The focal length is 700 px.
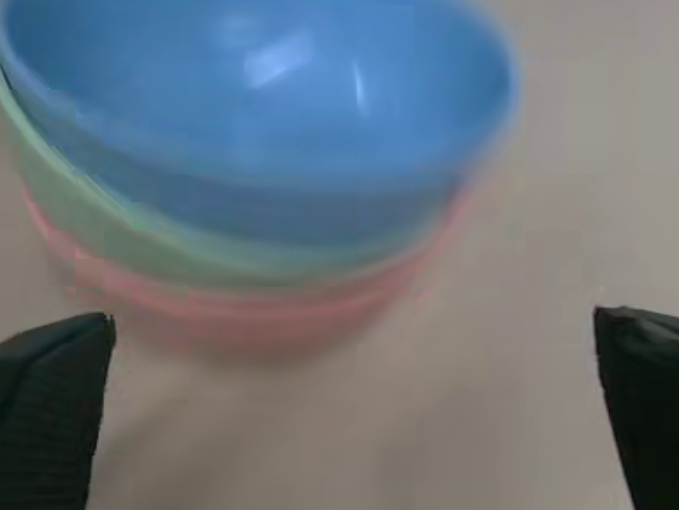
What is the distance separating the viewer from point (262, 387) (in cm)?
19.9

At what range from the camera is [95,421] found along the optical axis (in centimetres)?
8.9

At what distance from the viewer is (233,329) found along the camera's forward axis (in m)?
0.202

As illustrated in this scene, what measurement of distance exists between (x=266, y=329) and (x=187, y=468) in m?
0.047

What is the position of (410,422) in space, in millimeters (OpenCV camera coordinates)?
(20, 48, 201)

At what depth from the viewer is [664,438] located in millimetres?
81

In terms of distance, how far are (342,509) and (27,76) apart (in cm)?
13.3

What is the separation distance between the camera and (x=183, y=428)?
0.184m

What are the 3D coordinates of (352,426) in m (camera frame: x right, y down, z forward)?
(0.004, 0.049, 0.197)

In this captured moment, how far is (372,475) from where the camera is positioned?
0.616 ft

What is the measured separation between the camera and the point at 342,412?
0.199 m

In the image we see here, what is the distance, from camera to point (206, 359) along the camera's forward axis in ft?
0.655

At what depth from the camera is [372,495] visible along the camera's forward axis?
0.184 m

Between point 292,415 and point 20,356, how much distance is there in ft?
0.417

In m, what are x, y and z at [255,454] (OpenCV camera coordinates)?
(-0.022, 0.053, 0.184)
